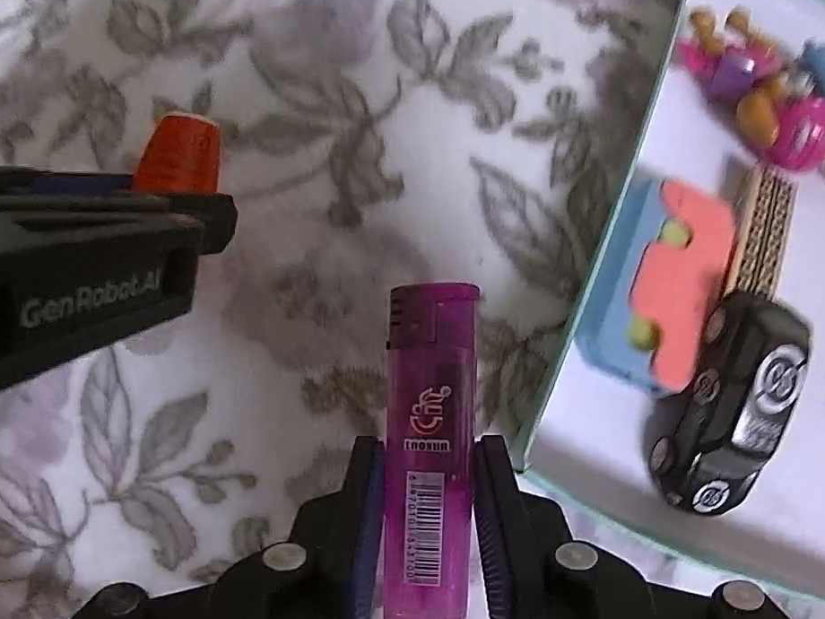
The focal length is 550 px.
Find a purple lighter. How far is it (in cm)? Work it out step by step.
Pixel: (435, 317)
Opposite edges: (387, 454), (469, 457)
Size in pixels = sqrt((469 - 387)^2 + (457 - 454)^2) = 82 px
Physical size: about 1.8 cm
Distance = focal length * physical size / size in pixels = 550 * 1.8 / 82 = 12.1 cm
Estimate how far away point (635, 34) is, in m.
0.213
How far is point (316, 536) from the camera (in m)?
0.088
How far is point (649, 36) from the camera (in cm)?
21.3
